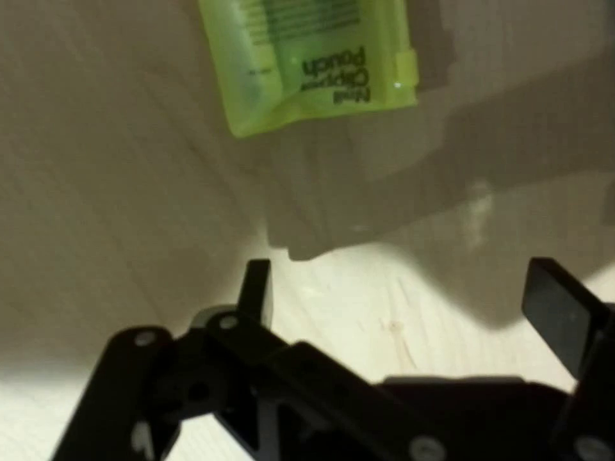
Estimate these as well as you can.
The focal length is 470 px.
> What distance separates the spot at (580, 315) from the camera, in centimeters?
12.8 centimeters
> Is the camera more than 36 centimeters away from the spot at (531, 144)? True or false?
false
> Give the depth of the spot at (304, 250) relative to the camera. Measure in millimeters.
189 millimeters
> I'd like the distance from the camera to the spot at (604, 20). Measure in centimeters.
15.5 centimeters
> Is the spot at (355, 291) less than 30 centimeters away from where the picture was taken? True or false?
true
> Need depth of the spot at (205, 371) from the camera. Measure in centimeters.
11.2 centimeters
